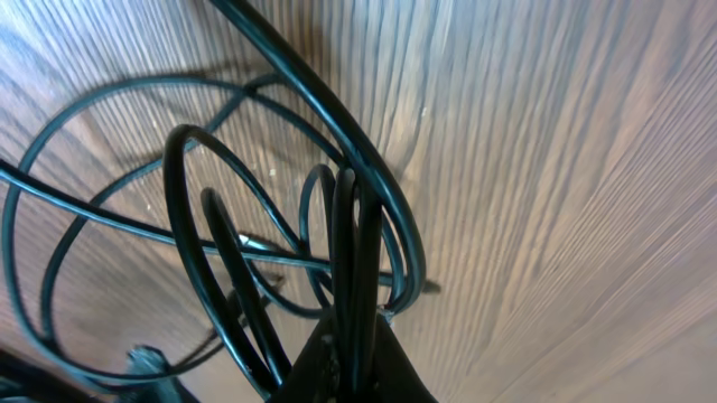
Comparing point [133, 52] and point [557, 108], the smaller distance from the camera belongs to point [133, 52].
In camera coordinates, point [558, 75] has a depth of 0.173 m.
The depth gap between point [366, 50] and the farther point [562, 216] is 0.098 m.
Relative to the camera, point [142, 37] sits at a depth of 0.145 m.
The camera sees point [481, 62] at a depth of 0.165 m.
